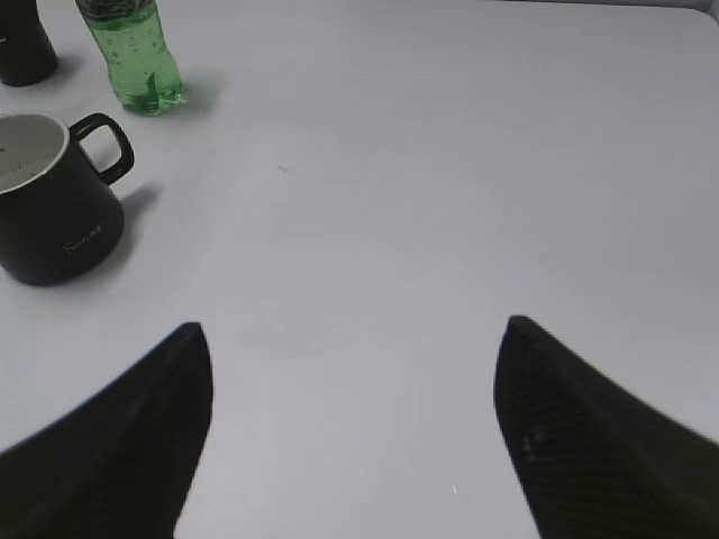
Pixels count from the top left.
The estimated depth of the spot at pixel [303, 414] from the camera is 0.34 m.
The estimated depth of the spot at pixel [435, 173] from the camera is 0.46 m.
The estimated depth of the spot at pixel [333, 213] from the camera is 0.43 m.
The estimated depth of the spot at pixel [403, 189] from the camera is 0.45 m.
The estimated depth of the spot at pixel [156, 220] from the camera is 0.44 m.
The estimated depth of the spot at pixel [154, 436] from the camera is 0.09 m.
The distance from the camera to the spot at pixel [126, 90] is 0.50 m.
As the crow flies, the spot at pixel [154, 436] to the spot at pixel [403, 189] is 0.37 m.
